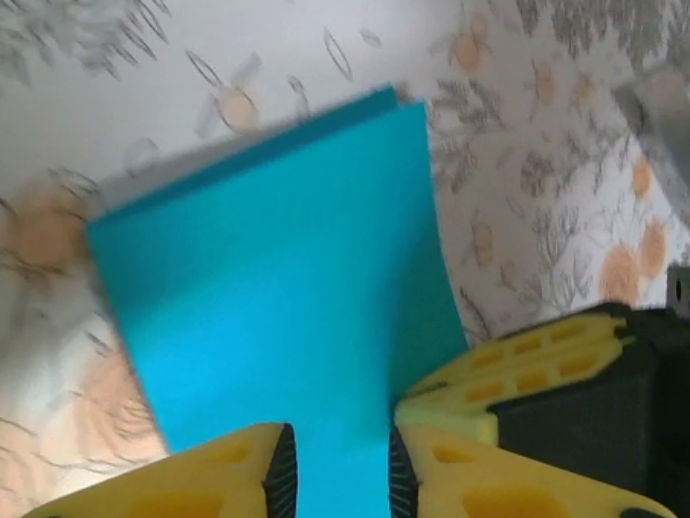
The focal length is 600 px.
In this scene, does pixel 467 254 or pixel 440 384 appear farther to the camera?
pixel 467 254

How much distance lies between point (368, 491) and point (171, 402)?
2.75 inches

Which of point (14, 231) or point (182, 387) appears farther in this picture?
point (182, 387)

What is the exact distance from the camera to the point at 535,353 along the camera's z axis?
0.528 feet

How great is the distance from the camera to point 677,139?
0.12 meters

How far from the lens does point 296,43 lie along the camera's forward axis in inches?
5.64

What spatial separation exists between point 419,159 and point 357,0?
4.7 cm

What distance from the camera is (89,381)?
0.378 feet

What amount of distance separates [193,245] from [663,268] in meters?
0.26

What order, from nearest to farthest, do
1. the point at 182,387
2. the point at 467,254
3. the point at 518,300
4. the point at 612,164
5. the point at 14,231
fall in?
the point at 14,231 → the point at 182,387 → the point at 467,254 → the point at 518,300 → the point at 612,164

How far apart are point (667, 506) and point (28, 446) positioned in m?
0.14

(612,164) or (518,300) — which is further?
(612,164)

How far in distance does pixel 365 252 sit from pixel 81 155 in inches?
2.97

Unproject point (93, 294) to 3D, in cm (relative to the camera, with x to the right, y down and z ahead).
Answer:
(-4.9, 0.7, 11.4)

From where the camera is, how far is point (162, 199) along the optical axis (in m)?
0.12

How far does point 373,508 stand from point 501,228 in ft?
0.33

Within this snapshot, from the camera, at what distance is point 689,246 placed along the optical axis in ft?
1.07

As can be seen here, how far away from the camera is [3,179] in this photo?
102 mm

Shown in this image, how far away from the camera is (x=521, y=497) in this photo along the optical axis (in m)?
0.07

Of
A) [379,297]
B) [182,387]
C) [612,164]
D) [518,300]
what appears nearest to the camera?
[182,387]

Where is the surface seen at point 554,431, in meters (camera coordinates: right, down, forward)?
(0.047, 0.038, 0.135)

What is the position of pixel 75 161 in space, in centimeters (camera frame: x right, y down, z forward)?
(-5.1, -1.8, 11.0)

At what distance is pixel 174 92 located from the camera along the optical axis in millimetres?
123
